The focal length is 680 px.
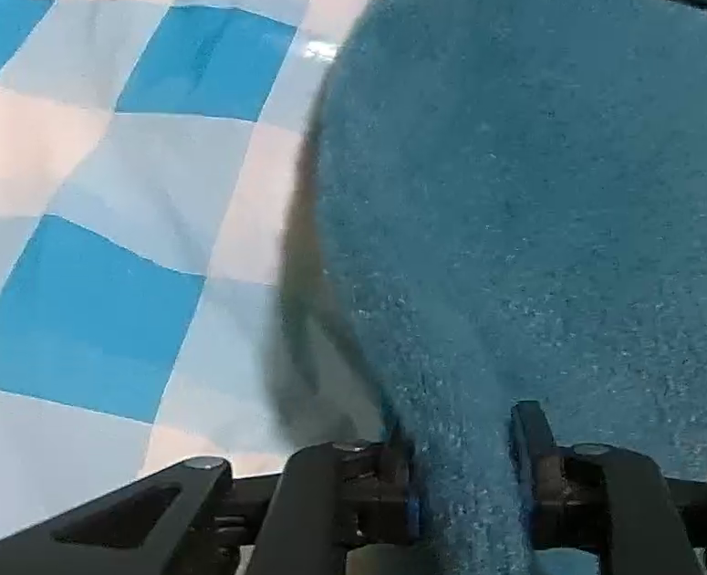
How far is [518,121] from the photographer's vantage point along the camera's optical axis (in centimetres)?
22.8

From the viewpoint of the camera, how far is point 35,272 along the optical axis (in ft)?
0.58

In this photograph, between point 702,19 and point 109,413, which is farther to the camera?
point 702,19

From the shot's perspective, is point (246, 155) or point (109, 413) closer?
point (109, 413)

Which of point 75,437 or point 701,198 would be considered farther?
point 701,198

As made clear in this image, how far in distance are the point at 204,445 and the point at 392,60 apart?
14.1cm

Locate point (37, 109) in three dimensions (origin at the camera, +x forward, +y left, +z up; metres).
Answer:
(0.219, 0.115, 0.060)

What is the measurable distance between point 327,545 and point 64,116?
19.5cm

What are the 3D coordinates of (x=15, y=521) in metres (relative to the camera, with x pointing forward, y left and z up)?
(0.142, 0.083, -0.056)

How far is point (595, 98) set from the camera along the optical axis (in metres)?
0.24

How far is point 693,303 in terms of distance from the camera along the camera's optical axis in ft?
0.66

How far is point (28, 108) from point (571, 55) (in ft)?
0.69

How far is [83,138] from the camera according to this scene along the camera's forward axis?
8.45 inches

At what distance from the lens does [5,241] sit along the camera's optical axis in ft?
0.60

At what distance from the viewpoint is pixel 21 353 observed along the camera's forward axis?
6.47 inches

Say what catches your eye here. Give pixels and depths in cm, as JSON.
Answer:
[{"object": "blue-and-white checked plastic sheet", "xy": [57, 78], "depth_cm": 22.7}, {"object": "fluffy teal sweater", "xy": [696, 217], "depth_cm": 21.8}]

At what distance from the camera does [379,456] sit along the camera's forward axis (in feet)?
0.37

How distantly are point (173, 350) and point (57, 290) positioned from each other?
0.04m
